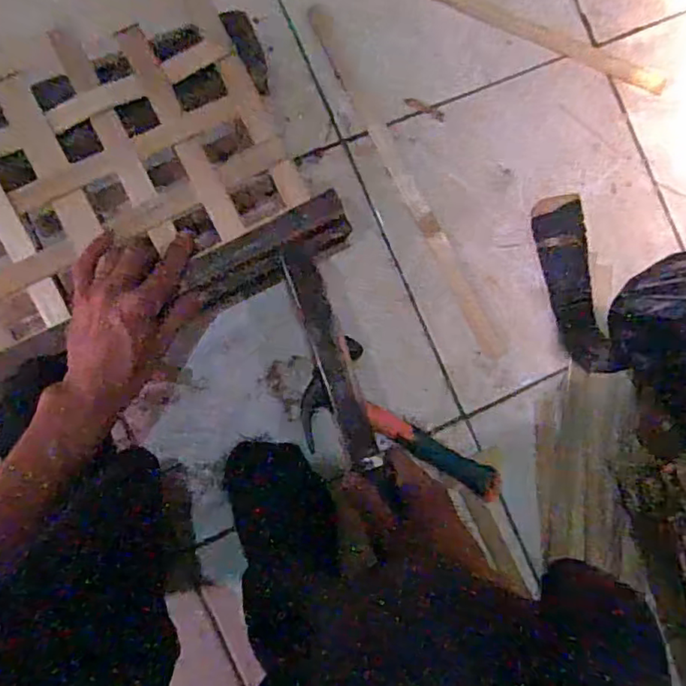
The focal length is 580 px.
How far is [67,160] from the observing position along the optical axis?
0.488 m

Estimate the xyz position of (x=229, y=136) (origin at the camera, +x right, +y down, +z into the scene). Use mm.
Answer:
(-98, -178, 510)

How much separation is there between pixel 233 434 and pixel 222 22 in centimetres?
36.2

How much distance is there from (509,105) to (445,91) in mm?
73

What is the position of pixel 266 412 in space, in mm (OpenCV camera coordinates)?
(-71, 65, 542)

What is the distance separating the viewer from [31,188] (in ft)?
1.569

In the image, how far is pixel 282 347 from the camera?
546mm

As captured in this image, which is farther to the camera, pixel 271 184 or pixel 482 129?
pixel 482 129

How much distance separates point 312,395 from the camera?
0.544 meters

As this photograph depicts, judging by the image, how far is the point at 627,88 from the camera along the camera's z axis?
623 millimetres

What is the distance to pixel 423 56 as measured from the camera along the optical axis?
59.1 cm

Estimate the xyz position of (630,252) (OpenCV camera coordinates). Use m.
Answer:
(0.297, -0.093, 0.608)

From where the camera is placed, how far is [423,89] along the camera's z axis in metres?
0.590

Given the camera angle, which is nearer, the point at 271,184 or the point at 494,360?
the point at 271,184

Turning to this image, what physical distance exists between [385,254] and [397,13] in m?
0.242

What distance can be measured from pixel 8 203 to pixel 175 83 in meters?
0.169

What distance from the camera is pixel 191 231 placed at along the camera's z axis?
1.614ft

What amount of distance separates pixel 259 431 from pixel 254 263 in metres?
0.154

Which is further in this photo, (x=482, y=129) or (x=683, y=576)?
(x=482, y=129)

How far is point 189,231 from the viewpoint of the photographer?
1.613 ft

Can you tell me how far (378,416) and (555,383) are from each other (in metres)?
0.182
